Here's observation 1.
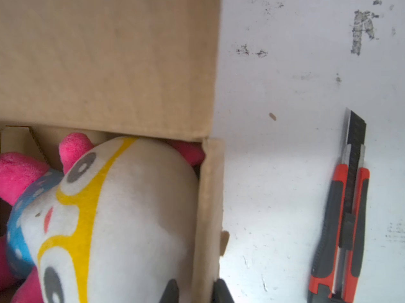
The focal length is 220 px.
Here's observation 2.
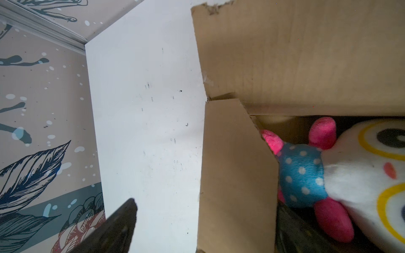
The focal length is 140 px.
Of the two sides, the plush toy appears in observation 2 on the right.
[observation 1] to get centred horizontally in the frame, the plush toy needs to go right.
